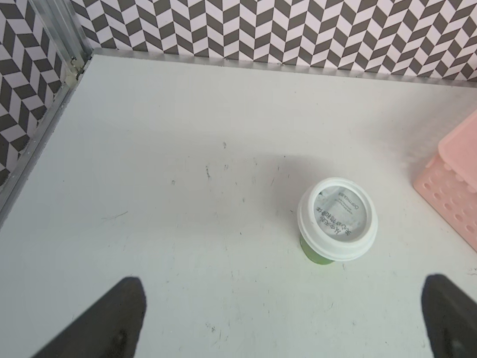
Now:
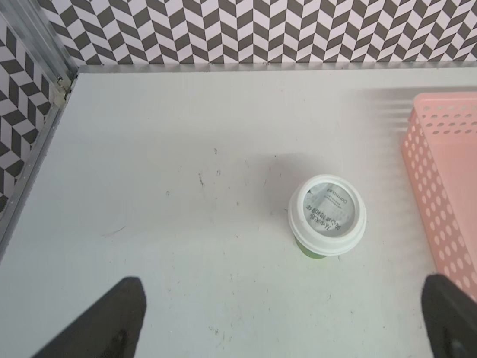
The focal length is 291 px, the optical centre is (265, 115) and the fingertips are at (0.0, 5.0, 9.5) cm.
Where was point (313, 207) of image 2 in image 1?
[323, 209]
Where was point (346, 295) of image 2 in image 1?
[349, 305]
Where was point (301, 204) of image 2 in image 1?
[311, 205]
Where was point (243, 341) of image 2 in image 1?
[240, 342]
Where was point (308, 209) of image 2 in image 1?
[318, 212]
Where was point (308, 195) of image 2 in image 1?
[319, 197]
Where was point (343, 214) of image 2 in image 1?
[354, 220]
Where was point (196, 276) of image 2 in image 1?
[196, 270]
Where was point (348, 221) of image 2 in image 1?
[359, 227]
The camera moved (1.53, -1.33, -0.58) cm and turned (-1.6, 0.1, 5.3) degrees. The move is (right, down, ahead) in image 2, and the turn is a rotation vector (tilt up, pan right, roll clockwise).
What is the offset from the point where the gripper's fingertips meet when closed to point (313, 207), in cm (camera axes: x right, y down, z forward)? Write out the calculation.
Same point in image 1: (323, 209)
Lens distortion: small
Corrected for the turn = (323, 209) rotated by (1.6, -0.1, -5.3) degrees = (330, 194)
Shift in x = 330 − 313 = 17 px
Pixels from centre = 330 − 265 = 65 px
Depth = (focal length × move right − pixels from centre × move ahead) ÷ shift = (291 × 1.53 − 65 × (-0.58)) ÷ 17 = (445.23 − (-37.7)) ÷ 17 = 482.93 ÷ 17 = 28.4 cm
Right of the camera ≈ 4.6 cm
Down from the camera ≈ 8.3 cm
From the fingertips = (right, down, depth) − fingertips = (4.6, 8.3, 28.4) − (0.0, 5.0, 9.5) = (4.6, 3.3, 18.9) cm
Between the fingers? no
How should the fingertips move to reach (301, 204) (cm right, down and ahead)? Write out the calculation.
Same point in image 1: (311, 205)
Lens distortion: small
Corrected for the turn = (311, 205) rotated by (1.6, -0.1, -5.3) degrees = (318, 192)
Shift in x = 318 − 301 = 17 px
Pixels from centre = 318 − 265 = 53 px
Depth = (focal length × move right − pixels from centre × move ahead) ÷ shift = (291 × 1.53 − 53 × (-0.58)) ÷ 17 = (445.23 − (-30.74)) ÷ 17 = 475.97 ÷ 17 = 28.0 cm
Right of the camera ≈ 3.4 cm
Down from the camera ≈ 8.0 cm
From the fingertips = (right, down, depth) − fingertips = (3.4, 8.0, 28.0) − (0.0, 5.0, 9.5) = (3.4, 3.0, 18.5) cm
Between the fingers? no
